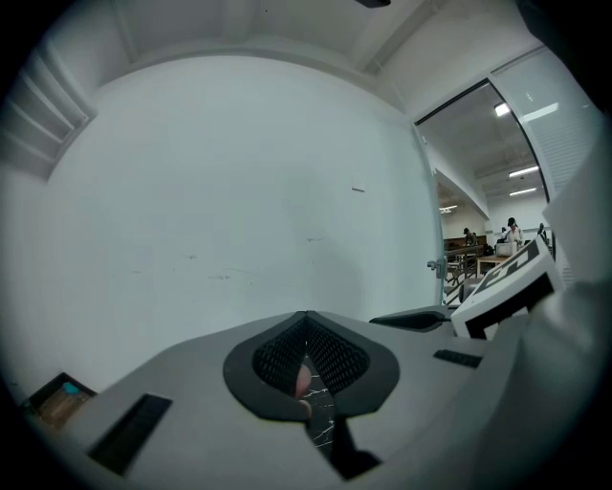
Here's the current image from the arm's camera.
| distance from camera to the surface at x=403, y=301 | 821 millimetres |
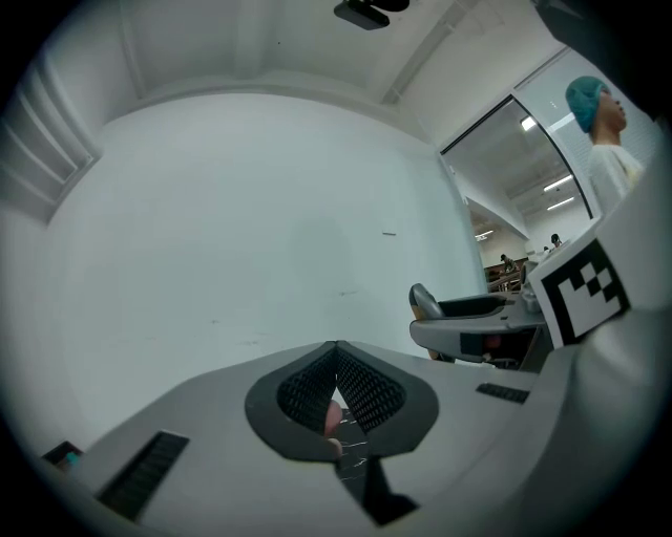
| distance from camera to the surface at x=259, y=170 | 604 millimetres |
